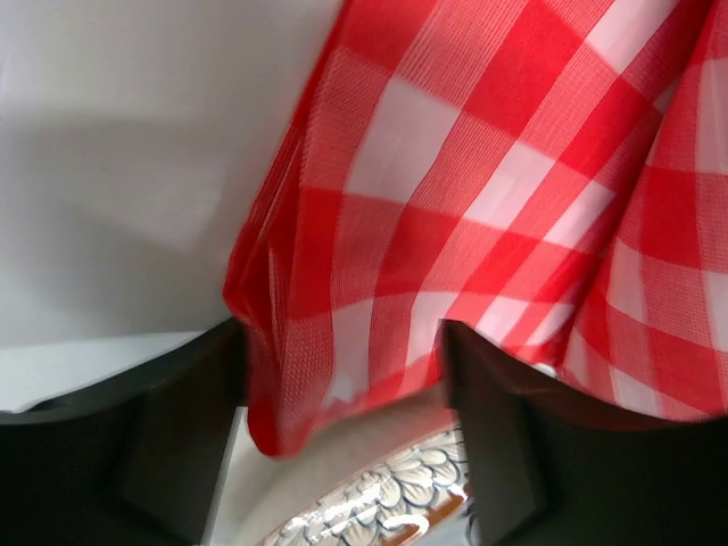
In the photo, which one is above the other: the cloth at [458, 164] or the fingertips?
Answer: the cloth at [458, 164]
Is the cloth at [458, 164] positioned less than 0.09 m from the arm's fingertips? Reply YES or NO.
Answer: YES
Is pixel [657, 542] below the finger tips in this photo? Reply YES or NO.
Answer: YES
